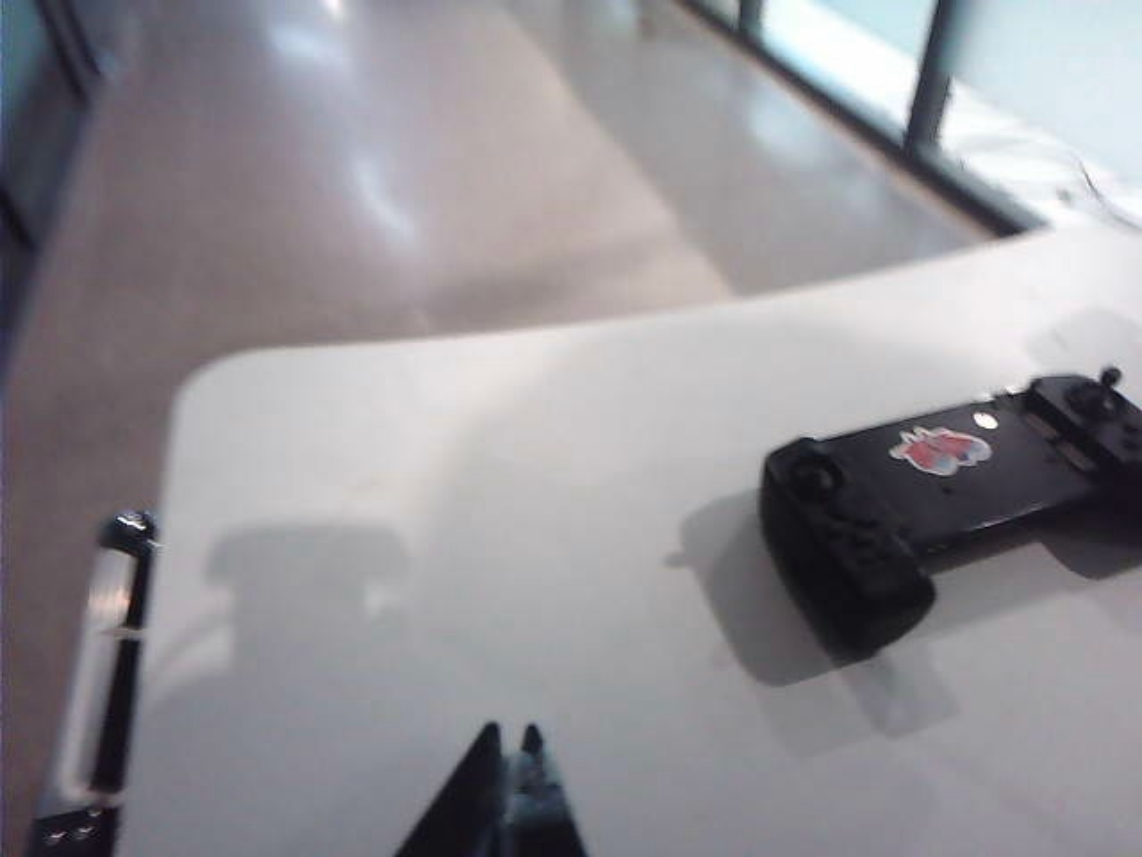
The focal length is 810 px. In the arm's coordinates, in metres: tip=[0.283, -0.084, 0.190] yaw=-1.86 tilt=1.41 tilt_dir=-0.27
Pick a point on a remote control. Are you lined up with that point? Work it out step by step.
Remote control: at (946, 491)
Where the gripper would land if lowered straight down: below the image
Offset right in the image ≈ 0.173 m
Offset up in the image ≈ 0.253 m
Image right, in the arm's axes = (cos(yaw), sin(yaw)) = (cos(-1.86), sin(-1.86)) = (-0.285, -0.958)
Image up, in the arm's axes = (-sin(yaw), cos(yaw)) = (0.958, -0.285)
Move = offset right · image right + offset up · image up = 0.173 · (-0.285, -0.958) + 0.253 · (0.958, -0.285) = (0.193, -0.238) m
Target = tip + move = (0.283, -0.084) + (0.193, -0.238) = (0.476, -0.322) m
Distance to move = √(0.193² + (-0.238)²) = 0.306 m
Lined up (within 0.02 m)? 0.306 ≥ 0.02, so no
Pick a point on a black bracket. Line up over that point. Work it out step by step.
Black bracket: at (120, 679)
Where the gripper would land if lowered straight down: below the image
Offset right in the image ≈ -0.242 m
Offset up in the image ≈ 0.188 m
Image right, in the arm's axes = (cos(yaw), sin(yaw)) = (cos(-1.86), sin(-1.86)) = (-0.285, -0.958)
Image up, in the arm's axes = (-sin(yaw), cos(yaw)) = (0.958, -0.285)
Move = offset right · image right + offset up · image up = -0.242 · (-0.285, -0.958) + 0.188 · (0.958, -0.285) = (0.249, 0.178) m
Target = tip + move = (0.283, -0.084) + (0.249, 0.178) = (0.532, 0.094) m
Distance to move = √(0.249² + 0.178²) = 0.306 m
Lined up to begin with (within 0.02 m)? 0.306 ≥ 0.02, so no
